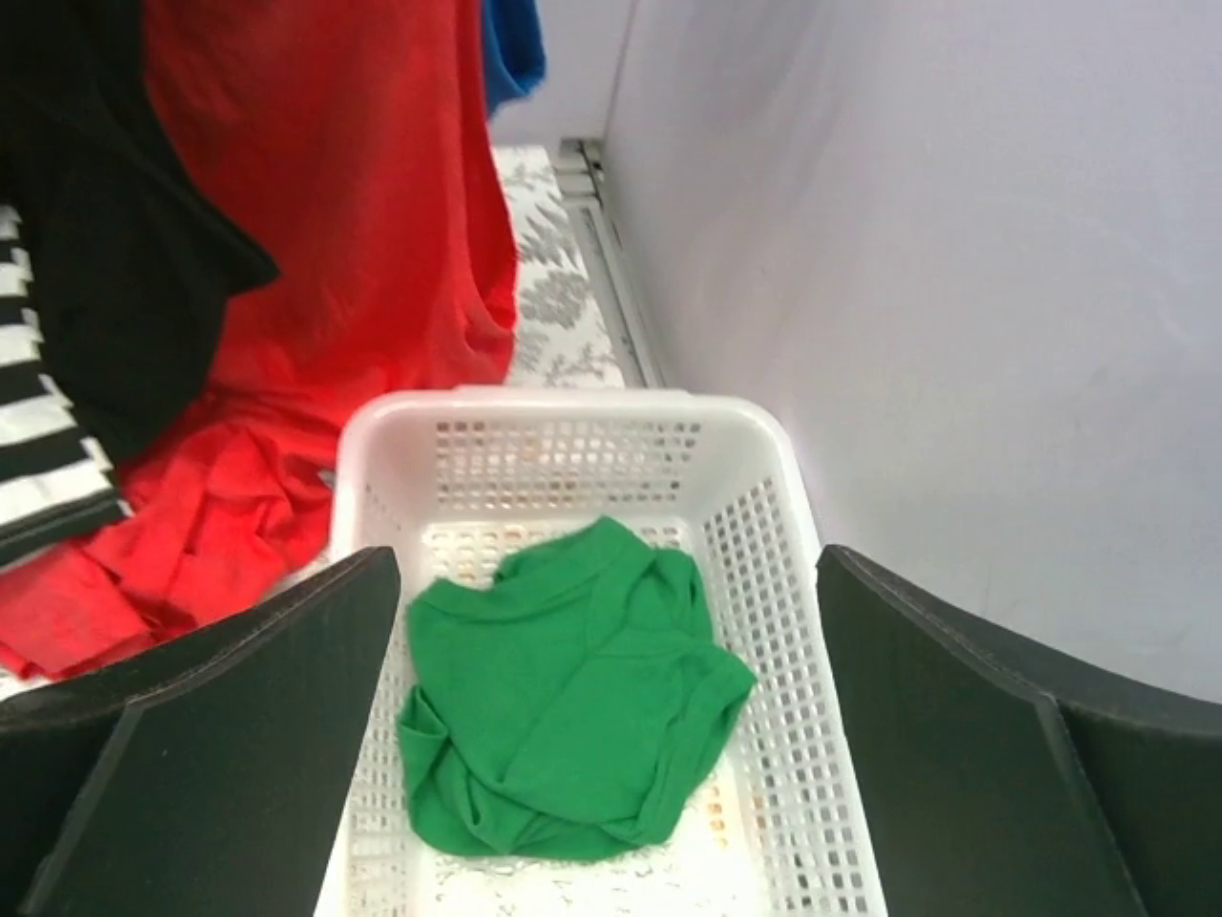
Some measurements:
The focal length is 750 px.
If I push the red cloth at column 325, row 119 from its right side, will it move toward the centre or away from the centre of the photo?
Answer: away from the centre
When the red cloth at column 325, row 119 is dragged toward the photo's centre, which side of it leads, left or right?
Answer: right
